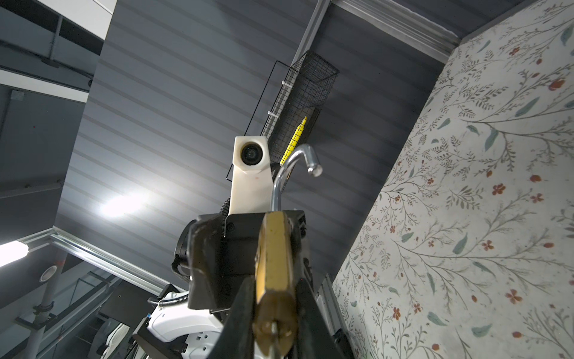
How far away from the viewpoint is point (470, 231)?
0.30 m

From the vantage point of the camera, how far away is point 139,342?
0.36m

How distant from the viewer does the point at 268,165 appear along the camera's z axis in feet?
0.66

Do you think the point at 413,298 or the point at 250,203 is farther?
the point at 413,298

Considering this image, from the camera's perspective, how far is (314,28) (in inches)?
22.56

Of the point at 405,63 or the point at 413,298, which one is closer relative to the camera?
the point at 413,298

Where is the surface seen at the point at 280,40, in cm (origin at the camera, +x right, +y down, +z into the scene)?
(1.1, -37.0, 59.1)

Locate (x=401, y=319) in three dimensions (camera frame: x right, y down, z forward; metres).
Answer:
(0.218, 0.235, 0.349)

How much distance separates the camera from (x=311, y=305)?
0.07 meters

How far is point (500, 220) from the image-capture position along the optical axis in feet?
0.89

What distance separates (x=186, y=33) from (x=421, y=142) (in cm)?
70.9

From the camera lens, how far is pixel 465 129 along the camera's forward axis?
0.39 m

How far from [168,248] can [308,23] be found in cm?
79.7

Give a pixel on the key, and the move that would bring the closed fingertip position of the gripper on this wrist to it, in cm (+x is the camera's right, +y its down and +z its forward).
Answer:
(273, 328), offset (0.0, -0.5, -3.0)

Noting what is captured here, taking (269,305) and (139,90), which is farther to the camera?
(139,90)

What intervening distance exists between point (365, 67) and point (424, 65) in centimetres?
17.6

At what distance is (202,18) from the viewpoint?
592mm

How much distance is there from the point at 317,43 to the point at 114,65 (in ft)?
2.02
